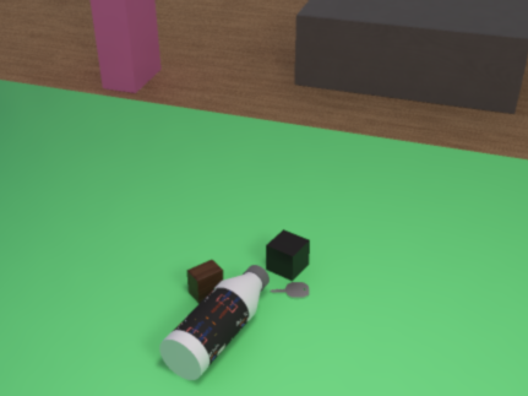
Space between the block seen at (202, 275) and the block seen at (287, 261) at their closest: 65 millimetres
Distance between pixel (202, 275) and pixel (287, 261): 106 millimetres
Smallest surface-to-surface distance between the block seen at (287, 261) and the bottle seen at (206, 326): 38 millimetres
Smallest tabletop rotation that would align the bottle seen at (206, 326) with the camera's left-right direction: 59°
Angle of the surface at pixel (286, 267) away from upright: 0°
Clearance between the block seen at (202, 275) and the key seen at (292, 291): 55 millimetres
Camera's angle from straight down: 56°
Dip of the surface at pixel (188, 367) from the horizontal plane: 90°
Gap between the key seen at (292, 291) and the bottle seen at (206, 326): 13 millimetres
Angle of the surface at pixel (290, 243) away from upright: 90°
